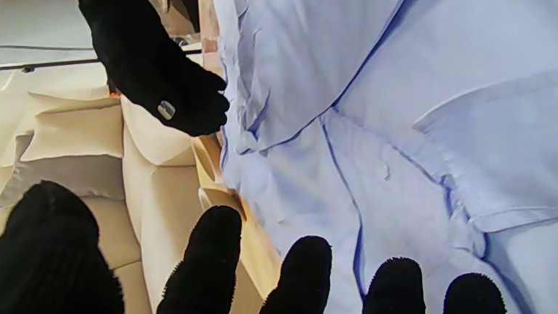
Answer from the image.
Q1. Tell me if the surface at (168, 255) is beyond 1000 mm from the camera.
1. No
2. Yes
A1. 1.

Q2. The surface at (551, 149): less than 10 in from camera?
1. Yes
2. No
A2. 1.

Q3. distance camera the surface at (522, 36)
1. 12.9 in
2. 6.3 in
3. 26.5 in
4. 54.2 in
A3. 2.

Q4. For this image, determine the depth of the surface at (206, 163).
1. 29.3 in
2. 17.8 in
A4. 1.

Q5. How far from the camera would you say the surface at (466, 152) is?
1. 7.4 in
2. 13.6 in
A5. 1.

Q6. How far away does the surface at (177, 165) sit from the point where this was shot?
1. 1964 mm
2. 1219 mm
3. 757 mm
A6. 3.

